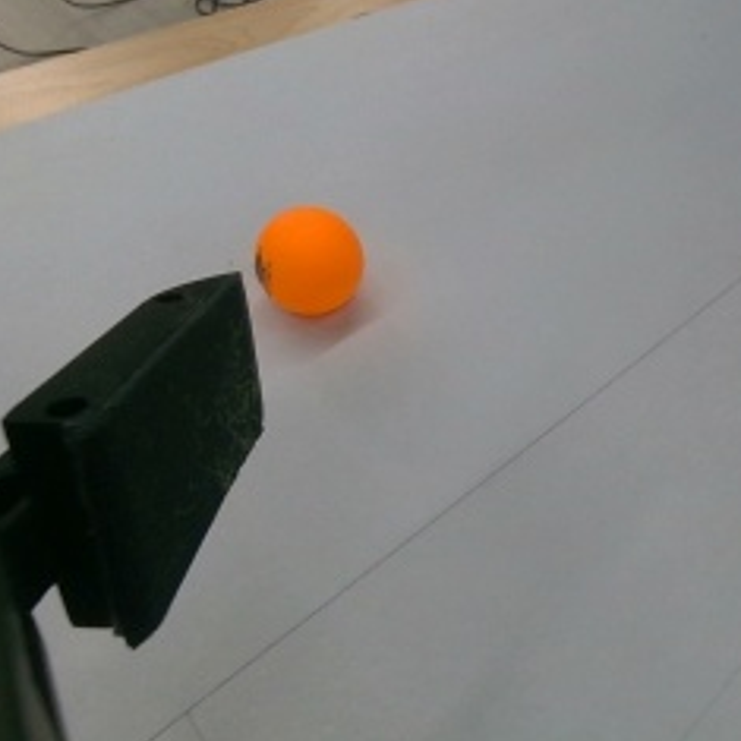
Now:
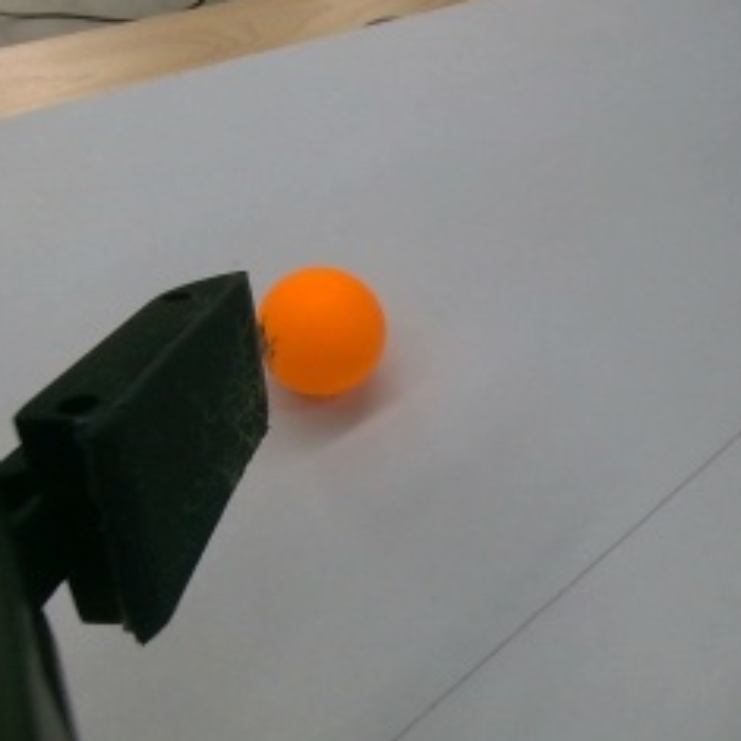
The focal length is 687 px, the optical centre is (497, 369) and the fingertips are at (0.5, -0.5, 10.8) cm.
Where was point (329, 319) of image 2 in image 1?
[315, 249]
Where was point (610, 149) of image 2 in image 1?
[573, 107]
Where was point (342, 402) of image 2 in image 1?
[330, 319]
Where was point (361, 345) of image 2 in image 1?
[344, 271]
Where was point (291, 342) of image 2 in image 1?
[283, 269]
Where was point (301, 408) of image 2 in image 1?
[294, 326]
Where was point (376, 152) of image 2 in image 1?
[359, 124]
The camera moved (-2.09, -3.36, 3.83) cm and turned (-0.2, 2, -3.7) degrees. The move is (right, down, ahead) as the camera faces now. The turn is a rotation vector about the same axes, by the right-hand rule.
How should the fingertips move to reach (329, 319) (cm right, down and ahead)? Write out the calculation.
Same point in image 1: (315, 249)
Lens distortion: small
Without the rotation = (315, 249) rotated by (0.2, -2, 3.7) degrees = (297, 233)
Shift in y = 233 − 319 = -86 px
Pixels from centre = 233 − 369 = -136 px
Depth = (focal length × move down − pixels from centre × move ahead) ÷ shift = (687 × (-3.36) − (-136) × 3.83) ÷ (-86) = (-2308.32 − (-520.88)) ÷ (-86) = -1787.44 ÷ (-86) = 20.8 cm
Right of the camera = (x − centre x) × depth ÷ focal length = (329 − 497) × 20.8 ÷ 687 = -5.1 cm
Down from the camera = (y − centre y) × depth ÷ focal length = (319 − 369) × 20.8 ÷ 687 = -1.5 cm
Offset = (right, down, depth) − fingertips = (-5.1, -1.5, 20.8) − (0.5, -0.5, 10.8) = (-5.6, -1.0, 10.0) cm
Between the fingers? no
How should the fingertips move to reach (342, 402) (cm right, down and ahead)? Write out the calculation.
Same point in image 1: (330, 319)
Lens distortion: small
Without the rotation = (330, 319) rotated by (0.2, -2, 3.7) degrees = (308, 305)
Shift in y = 305 − 402 = -97 px
Pixels from centre = 305 − 369 = -64 px
Depth = (focal length × move down − pixels from centre × move ahead) ÷ shift = (687 × (-3.36) − (-64) × 3.83) ÷ (-97) = (-2308.32 − (-245.12)) ÷ (-97) = -2063.2 ÷ (-97) = 21.3 cm
Right of the camera = (x − centre x) × depth ÷ focal length = (342 − 497) × 21.3 ÷ 687 = -4.8 cm
Down from the camera = (y − centre y) × depth ÷ focal length = (402 − 369) × 21.3 ÷ 687 = 1.0 cm
Offset = (right, down, depth) − fingertips = (-4.8, 1.0, 21.3) − (0.5, -0.5, 10.8) = (-5.3, 1.5, 10.5) cm
Between the fingers? no
